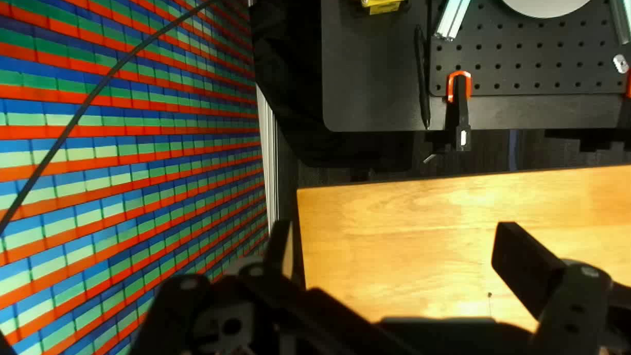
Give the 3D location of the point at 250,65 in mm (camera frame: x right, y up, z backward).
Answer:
(-197, 342, -1155)

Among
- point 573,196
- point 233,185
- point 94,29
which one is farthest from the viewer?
point 233,185

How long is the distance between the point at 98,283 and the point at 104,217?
0.312ft

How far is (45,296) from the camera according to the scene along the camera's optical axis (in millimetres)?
472

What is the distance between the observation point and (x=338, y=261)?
46.2 centimetres

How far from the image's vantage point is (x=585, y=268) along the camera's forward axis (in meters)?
0.114

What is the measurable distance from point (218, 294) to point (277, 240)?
31 mm

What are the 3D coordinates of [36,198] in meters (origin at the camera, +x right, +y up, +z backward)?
(-0.341, -0.026, -0.469)

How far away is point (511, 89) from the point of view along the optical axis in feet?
1.638

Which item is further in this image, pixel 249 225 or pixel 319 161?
pixel 319 161

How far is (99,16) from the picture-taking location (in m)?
0.562

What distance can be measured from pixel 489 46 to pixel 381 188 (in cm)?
24.5

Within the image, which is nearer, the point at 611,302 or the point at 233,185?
the point at 611,302

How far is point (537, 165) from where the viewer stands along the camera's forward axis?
1279 mm

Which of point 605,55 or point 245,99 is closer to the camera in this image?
point 605,55

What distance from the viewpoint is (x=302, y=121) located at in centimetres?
122.8

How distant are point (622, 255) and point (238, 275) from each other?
1.579 ft

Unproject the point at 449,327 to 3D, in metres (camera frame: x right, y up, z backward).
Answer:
(0.033, -0.037, -0.093)

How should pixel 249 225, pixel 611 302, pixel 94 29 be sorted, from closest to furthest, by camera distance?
pixel 611 302 → pixel 94 29 → pixel 249 225

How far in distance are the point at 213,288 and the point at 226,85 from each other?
0.937m

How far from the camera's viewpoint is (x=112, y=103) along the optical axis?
23.36 inches

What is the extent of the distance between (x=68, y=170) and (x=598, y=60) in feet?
2.328

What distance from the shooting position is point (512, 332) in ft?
0.298
